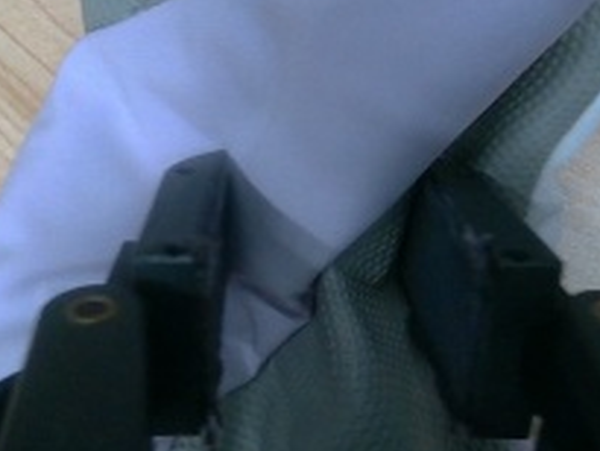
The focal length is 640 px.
the point at (241, 162) distance from lens: 9.3 centimetres
depth reading for the point at (279, 153): 9.1 centimetres
camera-to-point at (65, 177) distance: 9.7 centimetres
sensor-to-glove located at (396, 7) distance: 7.8 centimetres
the point at (247, 92) z distance from camera: 9.0 centimetres
the point at (21, 174) depth estimate: 10.3 centimetres
d(the point at (241, 162), the glove located at (396, 7)): 3.1 centimetres
